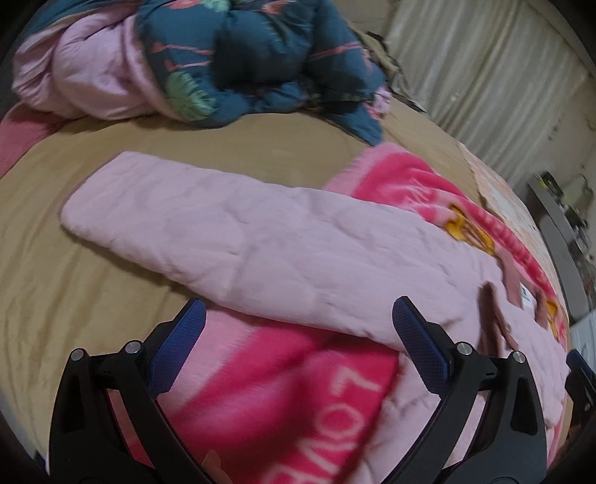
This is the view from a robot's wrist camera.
**Question:** Say the depth of point (402, 410). Reply in plain English.
**Answer:** Estimated at 13.1 cm.

**Question:** Find the depth of point (454, 273). Reply in plain English.
**Answer:** I'd estimate 23.5 cm.

**Question:** Say the depth of point (119, 300). Reply in plain English.
**Answer:** Point (119, 300) sits about 15.9 cm away.

**Question:** Taking depth into account, what's the distance between point (288, 363) and point (121, 338)? Reply in plain English.
**Answer:** About 14.5 cm.

